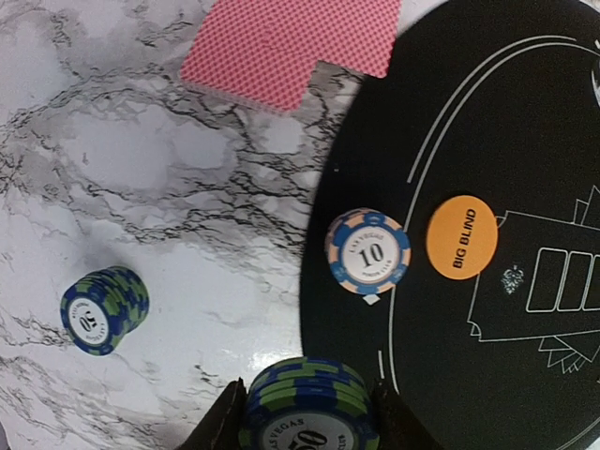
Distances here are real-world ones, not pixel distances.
Point (119, 434) lies at a distance from point (353, 60) of about 300 mm.
Point (79, 277) lies at a distance from point (396, 12) of about 245 mm.
Point (144, 282) lies at a distance from point (174, 70) of about 124 mm.
Comparing point (119, 434) with point (129, 68), the nearer to the camera is point (129, 68).
From the look of it, point (174, 70) is 154 mm from the camera.
In camera coordinates, point (79, 277) has a depth of 166 mm.
In this image, the depth of point (144, 282) is roughly 169 mm.
